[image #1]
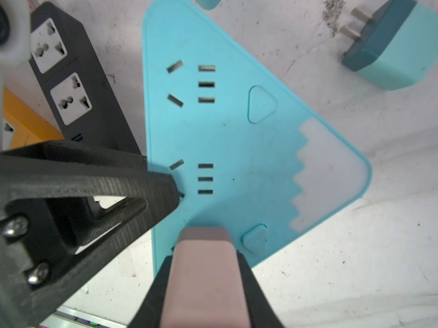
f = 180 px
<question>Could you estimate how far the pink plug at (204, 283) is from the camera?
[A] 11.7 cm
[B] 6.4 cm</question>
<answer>B</answer>
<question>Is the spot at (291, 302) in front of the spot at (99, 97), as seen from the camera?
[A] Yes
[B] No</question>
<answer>B</answer>
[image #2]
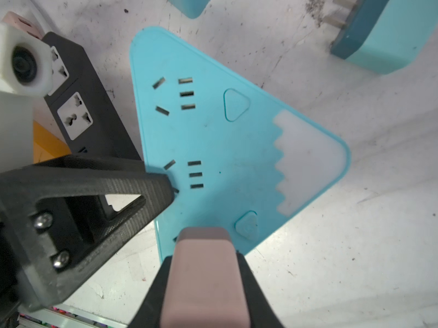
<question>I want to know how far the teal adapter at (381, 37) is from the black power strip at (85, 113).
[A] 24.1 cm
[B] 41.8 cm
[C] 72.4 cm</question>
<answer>A</answer>
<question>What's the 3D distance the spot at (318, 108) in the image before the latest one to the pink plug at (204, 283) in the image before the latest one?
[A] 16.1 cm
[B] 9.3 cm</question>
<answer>A</answer>
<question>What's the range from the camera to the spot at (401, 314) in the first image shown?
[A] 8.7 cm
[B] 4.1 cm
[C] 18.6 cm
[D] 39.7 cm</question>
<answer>C</answer>
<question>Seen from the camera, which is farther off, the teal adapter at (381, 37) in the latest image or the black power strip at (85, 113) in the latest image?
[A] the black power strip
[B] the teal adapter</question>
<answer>A</answer>
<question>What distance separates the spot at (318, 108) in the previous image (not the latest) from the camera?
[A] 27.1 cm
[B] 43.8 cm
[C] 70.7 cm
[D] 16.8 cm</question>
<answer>D</answer>
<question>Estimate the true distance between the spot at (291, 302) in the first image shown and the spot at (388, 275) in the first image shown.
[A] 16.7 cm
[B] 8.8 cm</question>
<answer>B</answer>
